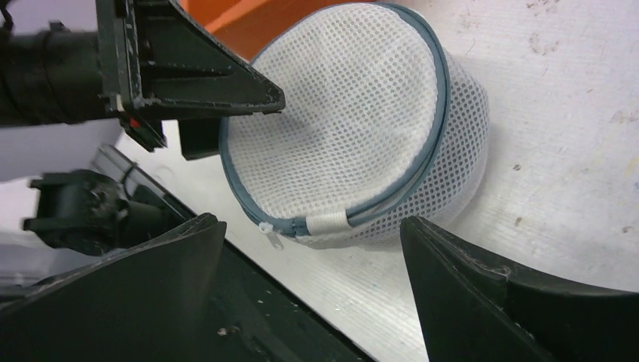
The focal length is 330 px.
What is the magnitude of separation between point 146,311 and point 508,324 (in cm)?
8.6

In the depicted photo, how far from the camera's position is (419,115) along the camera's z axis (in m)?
0.190

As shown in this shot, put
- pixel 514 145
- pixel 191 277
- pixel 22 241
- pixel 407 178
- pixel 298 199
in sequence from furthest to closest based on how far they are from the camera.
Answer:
pixel 22 241
pixel 514 145
pixel 298 199
pixel 407 178
pixel 191 277

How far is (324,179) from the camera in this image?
0.213 metres

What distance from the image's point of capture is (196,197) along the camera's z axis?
1.490 feet

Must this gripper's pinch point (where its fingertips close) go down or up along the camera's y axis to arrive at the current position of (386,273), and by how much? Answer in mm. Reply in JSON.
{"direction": "down", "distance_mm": 64}

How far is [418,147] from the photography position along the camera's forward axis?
18.5 centimetres

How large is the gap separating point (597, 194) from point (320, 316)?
9.59 inches

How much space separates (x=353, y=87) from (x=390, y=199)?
84mm

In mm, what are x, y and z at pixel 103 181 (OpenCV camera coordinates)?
(-249, 1, 378)

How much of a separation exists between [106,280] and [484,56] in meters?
0.333

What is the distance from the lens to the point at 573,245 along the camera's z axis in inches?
8.98

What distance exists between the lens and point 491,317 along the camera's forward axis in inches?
2.94

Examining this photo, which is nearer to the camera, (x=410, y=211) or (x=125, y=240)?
(x=410, y=211)

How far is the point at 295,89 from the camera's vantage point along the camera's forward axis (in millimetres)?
243

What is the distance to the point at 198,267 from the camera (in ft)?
0.396

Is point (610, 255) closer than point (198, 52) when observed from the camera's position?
No

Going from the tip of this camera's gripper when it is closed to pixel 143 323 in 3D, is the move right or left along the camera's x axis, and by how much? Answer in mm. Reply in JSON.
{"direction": "left", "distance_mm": 42}

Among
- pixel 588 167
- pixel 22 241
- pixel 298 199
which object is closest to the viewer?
pixel 298 199

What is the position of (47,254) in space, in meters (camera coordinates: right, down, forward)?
(-0.441, 0.121, 0.527)

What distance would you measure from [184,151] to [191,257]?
0.164 metres

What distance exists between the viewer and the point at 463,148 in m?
0.202

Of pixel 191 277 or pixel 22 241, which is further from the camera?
pixel 22 241

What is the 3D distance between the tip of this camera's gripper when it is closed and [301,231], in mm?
54

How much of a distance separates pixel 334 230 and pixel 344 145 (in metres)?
0.057

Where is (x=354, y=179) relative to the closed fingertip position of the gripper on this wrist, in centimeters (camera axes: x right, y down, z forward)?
(2.6, -1.9, 5.4)

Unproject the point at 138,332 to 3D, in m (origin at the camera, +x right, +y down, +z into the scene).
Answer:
(-0.045, 0.038, 0.081)
